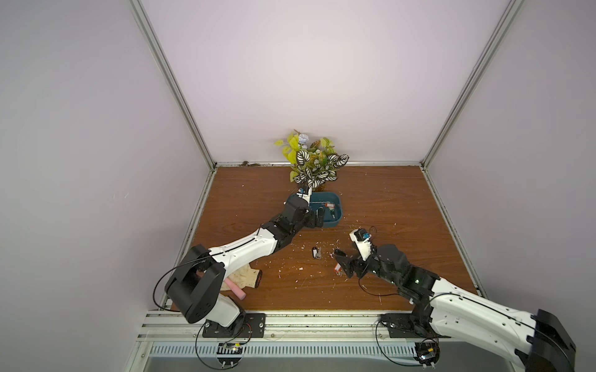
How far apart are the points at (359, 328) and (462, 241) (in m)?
0.618
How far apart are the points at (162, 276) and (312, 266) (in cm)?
55.5
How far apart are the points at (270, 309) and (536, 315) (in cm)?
70.0
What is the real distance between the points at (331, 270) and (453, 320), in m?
0.401
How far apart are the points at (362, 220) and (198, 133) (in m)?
0.885
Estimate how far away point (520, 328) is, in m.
0.437
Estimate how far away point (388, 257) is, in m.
0.589
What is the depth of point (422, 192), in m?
1.135
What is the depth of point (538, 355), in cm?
39.8
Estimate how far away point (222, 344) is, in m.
0.726
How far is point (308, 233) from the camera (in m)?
0.973
